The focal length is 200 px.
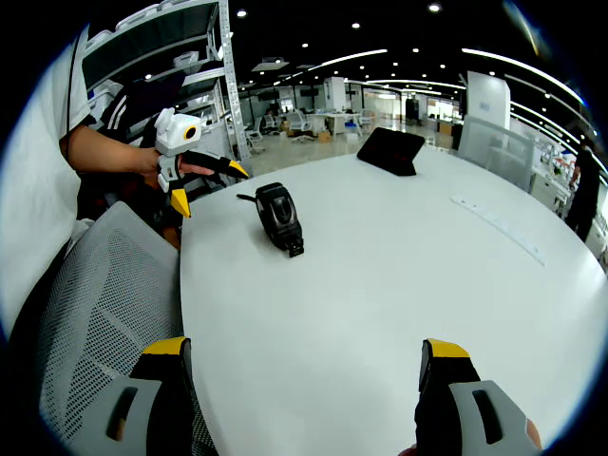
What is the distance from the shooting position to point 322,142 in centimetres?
379.6

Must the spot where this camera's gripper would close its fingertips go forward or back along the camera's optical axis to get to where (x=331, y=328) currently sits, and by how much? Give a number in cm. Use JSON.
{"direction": "forward", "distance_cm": 7.1}

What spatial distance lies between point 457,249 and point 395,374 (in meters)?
0.223

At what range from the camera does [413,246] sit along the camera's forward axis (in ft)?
0.904

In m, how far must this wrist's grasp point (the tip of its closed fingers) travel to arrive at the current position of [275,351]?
0.080

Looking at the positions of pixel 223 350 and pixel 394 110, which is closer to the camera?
pixel 223 350

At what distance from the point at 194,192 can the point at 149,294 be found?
88.1 centimetres

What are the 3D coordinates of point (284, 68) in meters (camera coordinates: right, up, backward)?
(-0.627, 4.726, -3.995)

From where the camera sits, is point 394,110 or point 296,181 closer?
point 296,181

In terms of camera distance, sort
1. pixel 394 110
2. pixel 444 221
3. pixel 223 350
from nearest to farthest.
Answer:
pixel 223 350
pixel 444 221
pixel 394 110

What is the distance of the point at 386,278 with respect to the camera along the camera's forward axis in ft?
0.784

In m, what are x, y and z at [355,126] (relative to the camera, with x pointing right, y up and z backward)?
(1.095, 2.584, -3.940)

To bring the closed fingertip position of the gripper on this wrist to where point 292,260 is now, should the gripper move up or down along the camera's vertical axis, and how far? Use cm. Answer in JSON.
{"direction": "up", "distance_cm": 3.3}

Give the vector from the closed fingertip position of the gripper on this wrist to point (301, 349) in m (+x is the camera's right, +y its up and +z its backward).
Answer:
(-0.010, -0.046, -0.054)

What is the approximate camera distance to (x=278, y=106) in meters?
4.717

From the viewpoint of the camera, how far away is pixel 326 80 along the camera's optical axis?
4.185 metres

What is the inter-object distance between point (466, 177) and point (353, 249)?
0.557 meters

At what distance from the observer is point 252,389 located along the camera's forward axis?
5.68 inches

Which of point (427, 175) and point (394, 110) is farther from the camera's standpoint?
point (394, 110)

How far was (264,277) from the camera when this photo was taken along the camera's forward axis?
10.48 inches

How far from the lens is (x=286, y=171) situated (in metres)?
0.596

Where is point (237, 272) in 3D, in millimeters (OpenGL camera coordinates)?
(-101, -46, -280)

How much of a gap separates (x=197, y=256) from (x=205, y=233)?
74mm

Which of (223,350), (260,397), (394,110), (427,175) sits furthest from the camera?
(394,110)

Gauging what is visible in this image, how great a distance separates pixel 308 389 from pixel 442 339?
0.478 ft

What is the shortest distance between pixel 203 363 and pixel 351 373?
15.1 cm

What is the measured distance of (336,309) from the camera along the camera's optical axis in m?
0.215
